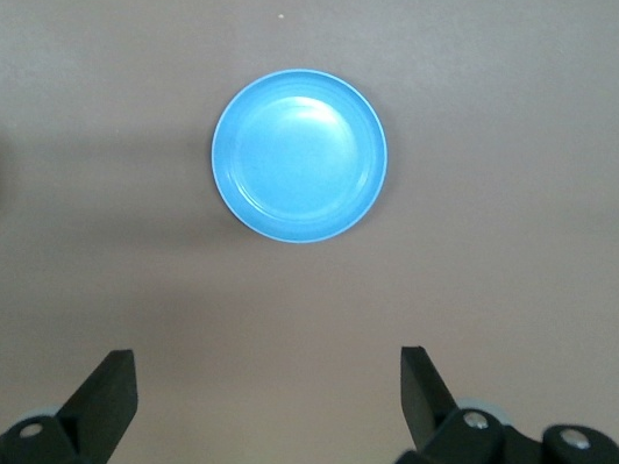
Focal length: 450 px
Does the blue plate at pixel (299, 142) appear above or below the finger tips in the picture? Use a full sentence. The blue plate at pixel (299, 142) appears above the finger tips in the picture.
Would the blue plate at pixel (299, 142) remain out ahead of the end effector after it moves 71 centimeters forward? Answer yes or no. No.
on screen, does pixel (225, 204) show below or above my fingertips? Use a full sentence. In the picture, pixel (225, 204) is above the fingertips.
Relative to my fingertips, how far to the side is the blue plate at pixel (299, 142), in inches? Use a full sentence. Compared with the fingertips, the blue plate at pixel (299, 142) sits off to the side by 0.6 inches right.
